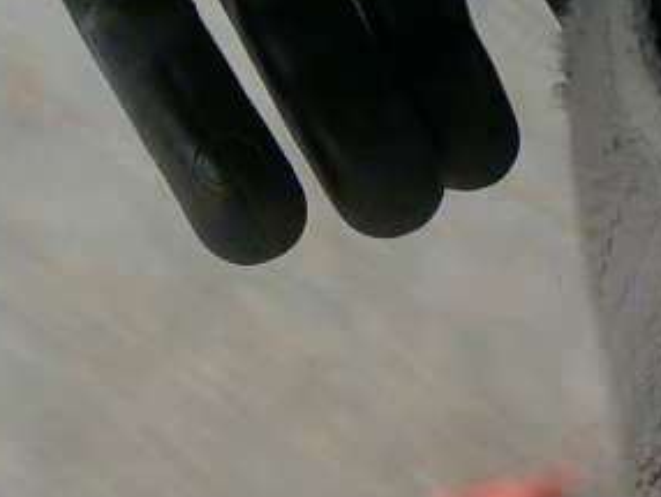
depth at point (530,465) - 58 cm.
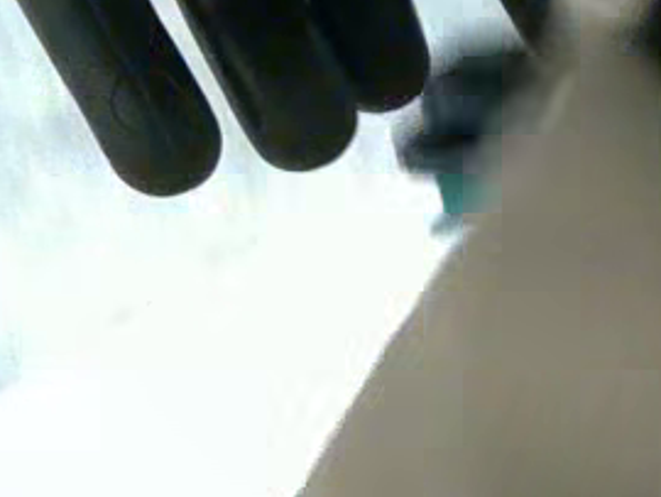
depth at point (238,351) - 57 cm.
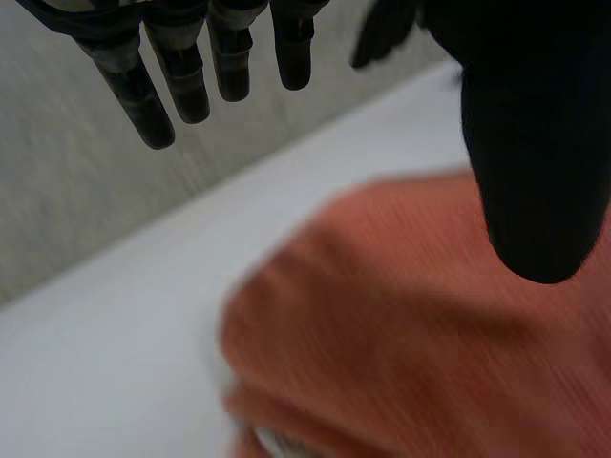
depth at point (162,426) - 22 cm.
